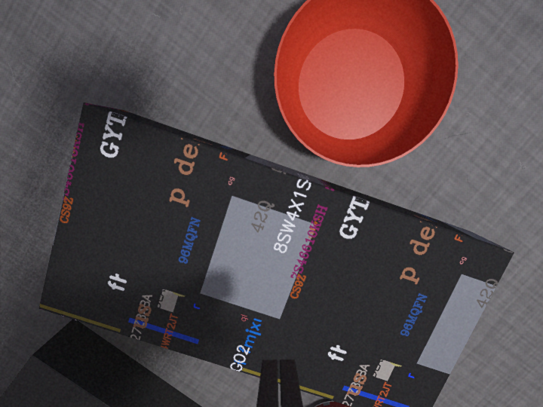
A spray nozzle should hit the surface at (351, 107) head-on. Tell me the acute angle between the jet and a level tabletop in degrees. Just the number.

90

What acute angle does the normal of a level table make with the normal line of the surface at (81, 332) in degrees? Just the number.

90

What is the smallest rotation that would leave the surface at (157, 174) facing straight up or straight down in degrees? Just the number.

0

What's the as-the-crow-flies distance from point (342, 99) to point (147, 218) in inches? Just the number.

5.4

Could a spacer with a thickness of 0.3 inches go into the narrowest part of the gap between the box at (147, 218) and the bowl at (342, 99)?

yes

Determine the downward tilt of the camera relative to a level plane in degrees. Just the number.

79

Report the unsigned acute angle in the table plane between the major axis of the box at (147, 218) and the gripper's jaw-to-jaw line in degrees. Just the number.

20

